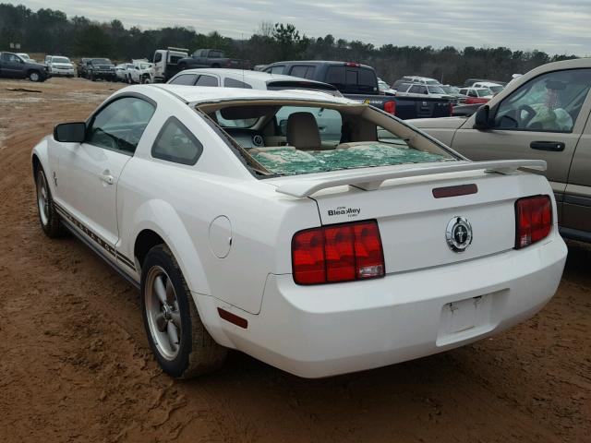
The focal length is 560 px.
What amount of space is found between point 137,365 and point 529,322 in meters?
2.70

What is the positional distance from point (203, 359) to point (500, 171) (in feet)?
5.99

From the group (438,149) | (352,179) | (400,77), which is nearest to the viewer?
(352,179)

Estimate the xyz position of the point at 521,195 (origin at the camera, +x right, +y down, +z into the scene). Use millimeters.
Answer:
(1151, -134, 2863)

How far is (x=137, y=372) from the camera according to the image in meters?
3.14

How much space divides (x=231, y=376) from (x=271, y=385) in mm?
245

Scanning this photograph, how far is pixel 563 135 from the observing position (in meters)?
4.76

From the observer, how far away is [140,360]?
3.28 meters

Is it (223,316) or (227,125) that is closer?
(223,316)

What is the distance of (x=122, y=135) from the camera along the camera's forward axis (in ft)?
12.8

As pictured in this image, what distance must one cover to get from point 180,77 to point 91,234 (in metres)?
6.75

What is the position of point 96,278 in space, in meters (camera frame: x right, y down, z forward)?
(-1.60, 0.46, 4.52)

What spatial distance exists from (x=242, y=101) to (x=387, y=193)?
143 centimetres

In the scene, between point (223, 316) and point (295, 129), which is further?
point (295, 129)

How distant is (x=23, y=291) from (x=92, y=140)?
1242 mm

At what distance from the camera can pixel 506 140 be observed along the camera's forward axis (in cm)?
520

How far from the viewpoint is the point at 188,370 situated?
2.90 metres

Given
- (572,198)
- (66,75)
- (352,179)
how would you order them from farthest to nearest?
(66,75) → (572,198) → (352,179)

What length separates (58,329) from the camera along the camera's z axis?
142 inches

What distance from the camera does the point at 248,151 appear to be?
133 inches

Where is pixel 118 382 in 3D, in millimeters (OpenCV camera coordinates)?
(-954, 869, 3029)

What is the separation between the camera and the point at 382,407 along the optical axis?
2.87m

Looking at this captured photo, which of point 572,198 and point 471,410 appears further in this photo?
point 572,198
